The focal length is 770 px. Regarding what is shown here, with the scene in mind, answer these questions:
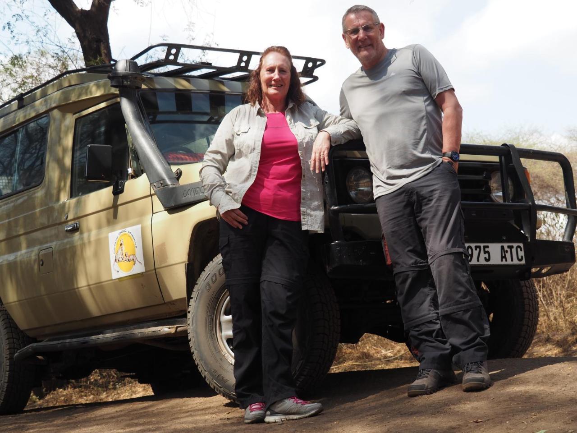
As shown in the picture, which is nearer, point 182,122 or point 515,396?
point 515,396

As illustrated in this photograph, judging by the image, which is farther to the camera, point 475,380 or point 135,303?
point 135,303

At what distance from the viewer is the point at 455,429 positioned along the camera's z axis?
289 centimetres

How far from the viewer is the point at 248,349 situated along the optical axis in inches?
148

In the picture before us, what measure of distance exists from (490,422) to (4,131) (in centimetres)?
459

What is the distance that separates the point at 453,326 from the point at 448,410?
48 centimetres

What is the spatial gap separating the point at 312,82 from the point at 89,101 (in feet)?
5.18

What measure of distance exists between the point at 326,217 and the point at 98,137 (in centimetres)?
198

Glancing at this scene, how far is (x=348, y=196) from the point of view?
13.1ft

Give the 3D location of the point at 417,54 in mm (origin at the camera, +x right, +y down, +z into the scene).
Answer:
(641, -802, 3826)

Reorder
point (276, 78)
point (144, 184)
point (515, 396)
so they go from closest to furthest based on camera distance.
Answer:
point (515, 396), point (276, 78), point (144, 184)

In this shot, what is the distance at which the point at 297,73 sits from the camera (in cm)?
404

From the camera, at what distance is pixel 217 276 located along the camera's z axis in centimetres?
408

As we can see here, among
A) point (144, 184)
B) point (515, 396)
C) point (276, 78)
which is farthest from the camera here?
point (144, 184)

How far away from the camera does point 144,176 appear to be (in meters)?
4.62

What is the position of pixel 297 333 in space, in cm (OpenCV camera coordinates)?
(4, 59, 390)

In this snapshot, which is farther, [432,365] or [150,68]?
[150,68]

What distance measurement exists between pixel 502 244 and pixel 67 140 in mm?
3013

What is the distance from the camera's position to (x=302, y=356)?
386cm

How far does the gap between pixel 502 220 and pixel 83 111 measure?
288 centimetres

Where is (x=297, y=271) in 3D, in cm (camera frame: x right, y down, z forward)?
(4, 27, 374)

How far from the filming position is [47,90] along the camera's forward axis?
5.62m

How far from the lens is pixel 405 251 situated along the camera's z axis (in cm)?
370
